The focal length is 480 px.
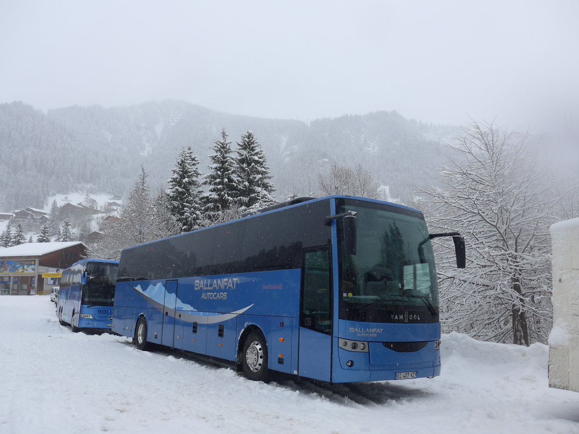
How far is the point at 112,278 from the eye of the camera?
870 inches

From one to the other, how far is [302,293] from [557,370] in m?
4.27

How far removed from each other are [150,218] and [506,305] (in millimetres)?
30250

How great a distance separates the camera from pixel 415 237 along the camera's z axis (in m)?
9.10

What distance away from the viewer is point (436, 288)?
904cm

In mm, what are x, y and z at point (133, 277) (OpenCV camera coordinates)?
(-5832, 2263, 17812)

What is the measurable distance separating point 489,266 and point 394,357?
825 centimetres

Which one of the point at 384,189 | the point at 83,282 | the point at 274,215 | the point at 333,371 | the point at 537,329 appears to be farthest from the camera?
the point at 384,189

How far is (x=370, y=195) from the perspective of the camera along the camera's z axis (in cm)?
3572

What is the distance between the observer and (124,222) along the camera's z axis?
40125 mm

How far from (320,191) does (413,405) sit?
30.5m

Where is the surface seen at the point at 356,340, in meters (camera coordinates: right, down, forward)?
(1.10, 2.03, 7.81)

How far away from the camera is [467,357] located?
36.8ft

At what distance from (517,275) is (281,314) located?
29.3 ft

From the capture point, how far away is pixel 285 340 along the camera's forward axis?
9.04 meters

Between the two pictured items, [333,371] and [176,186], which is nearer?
[333,371]

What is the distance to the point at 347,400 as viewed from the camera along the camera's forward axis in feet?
26.6

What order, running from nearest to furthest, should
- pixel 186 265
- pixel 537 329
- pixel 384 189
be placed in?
1. pixel 186 265
2. pixel 537 329
3. pixel 384 189

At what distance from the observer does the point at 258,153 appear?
43.8 meters

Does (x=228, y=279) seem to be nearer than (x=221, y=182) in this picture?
Yes

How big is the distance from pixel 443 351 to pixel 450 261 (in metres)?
5.14

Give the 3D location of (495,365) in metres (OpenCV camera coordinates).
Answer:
(4.47, 3.21, 10.33)

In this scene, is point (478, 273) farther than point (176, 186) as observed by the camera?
No
